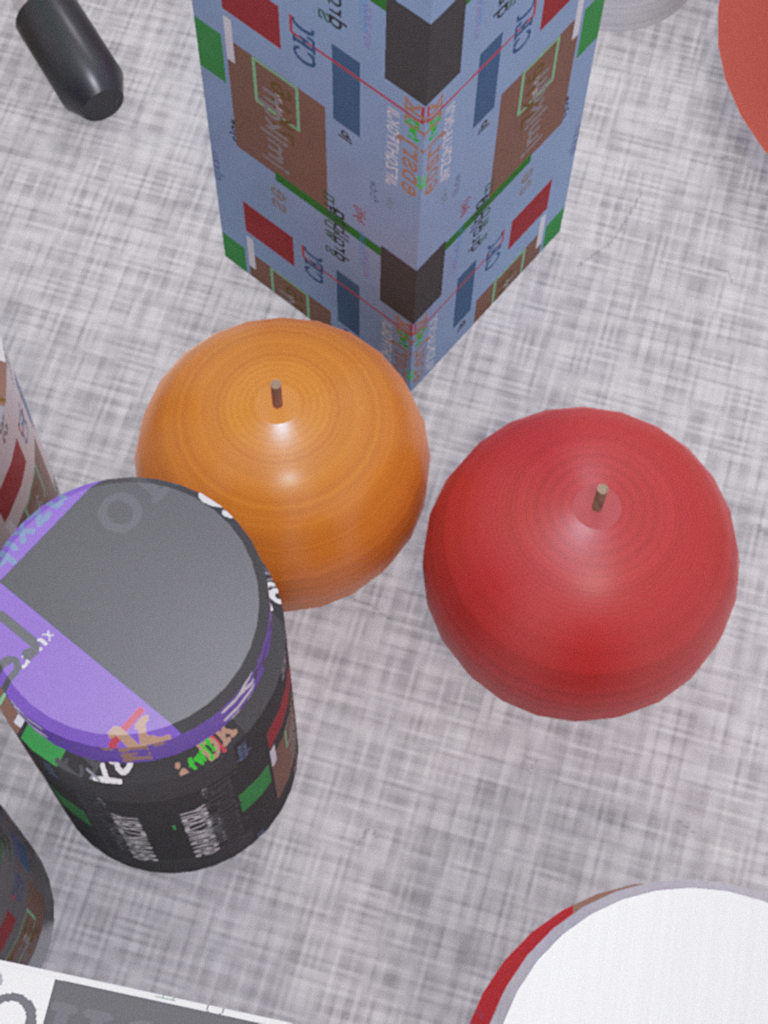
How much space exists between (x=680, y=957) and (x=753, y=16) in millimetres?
319

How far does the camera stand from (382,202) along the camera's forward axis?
419 mm

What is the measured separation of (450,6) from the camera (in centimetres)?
35.0

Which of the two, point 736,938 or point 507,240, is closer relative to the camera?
point 736,938

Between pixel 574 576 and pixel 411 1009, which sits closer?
pixel 574 576

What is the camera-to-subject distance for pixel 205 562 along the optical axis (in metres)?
0.354

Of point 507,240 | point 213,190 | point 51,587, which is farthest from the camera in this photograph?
point 213,190

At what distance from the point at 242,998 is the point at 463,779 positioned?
76 mm

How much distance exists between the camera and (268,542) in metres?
0.418

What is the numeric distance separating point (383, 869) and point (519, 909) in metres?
0.035

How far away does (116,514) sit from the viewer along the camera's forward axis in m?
0.358

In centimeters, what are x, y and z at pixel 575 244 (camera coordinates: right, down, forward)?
(5.5, -7.6, 51.4)

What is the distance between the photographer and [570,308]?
1.660ft

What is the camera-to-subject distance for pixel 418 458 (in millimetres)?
435

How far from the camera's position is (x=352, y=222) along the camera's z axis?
1.435 feet

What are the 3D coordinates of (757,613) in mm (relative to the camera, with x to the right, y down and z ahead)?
(98, 27, 471)

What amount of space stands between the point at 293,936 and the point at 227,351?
14.2 centimetres
